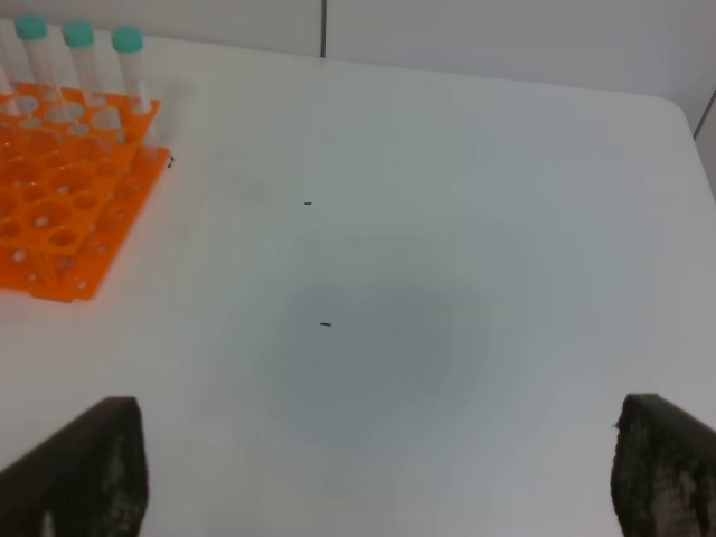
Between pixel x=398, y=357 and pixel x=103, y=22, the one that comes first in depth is pixel x=398, y=357.
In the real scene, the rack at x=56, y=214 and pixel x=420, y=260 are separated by 26.2 centimetres, point to point.
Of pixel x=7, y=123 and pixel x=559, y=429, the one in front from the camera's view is pixel x=559, y=429.
